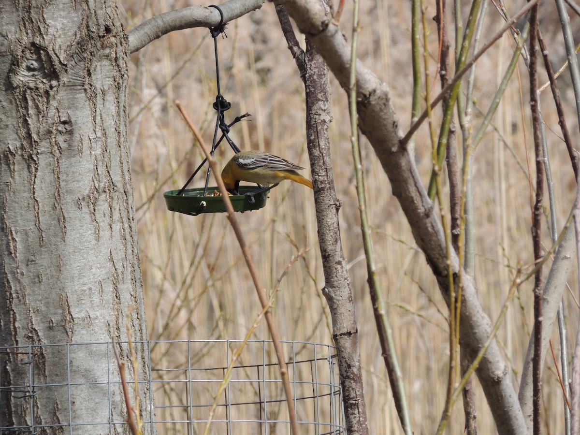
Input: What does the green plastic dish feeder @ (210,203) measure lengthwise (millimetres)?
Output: About 136 mm, I think.
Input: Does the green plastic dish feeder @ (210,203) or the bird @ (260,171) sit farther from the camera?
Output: The bird is the more distant one.
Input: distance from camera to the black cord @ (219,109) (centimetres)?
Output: Around 134.0 cm.
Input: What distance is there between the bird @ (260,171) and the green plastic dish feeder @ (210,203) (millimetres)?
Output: Just about 441 mm.
